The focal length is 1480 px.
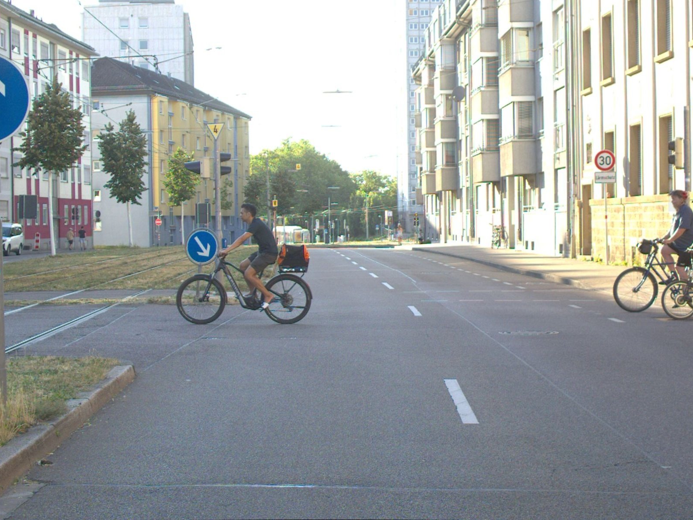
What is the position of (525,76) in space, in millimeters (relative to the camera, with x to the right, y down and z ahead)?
(6728, -6845, 55879)

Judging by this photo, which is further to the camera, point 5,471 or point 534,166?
point 534,166

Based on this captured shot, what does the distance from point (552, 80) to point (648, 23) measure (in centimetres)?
1450

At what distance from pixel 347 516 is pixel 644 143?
34116 mm

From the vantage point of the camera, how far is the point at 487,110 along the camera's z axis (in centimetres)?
6784

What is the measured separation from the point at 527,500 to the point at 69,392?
480cm

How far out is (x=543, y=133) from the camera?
183ft

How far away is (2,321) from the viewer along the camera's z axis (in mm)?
21461

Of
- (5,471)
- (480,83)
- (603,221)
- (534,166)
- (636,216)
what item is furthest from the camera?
(480,83)

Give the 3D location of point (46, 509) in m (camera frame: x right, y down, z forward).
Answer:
(-1.58, 1.30, 7.79)

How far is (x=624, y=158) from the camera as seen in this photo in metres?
41.5

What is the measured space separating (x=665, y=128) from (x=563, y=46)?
1512 cm

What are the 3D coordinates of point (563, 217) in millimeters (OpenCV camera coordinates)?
(7741, -1504, 53129)

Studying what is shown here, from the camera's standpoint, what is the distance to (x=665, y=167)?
37961 millimetres

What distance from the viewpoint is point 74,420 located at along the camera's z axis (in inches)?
393

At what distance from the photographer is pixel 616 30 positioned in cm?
4367

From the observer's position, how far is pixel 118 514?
762cm

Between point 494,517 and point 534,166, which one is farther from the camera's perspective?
point 534,166

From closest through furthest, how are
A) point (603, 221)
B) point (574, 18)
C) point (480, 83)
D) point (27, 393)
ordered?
point (27, 393) < point (603, 221) < point (574, 18) < point (480, 83)

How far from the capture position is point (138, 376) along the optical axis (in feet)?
44.2

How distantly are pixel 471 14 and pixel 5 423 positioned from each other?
6866 cm

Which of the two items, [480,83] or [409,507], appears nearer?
[409,507]

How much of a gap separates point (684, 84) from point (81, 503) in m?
30.2
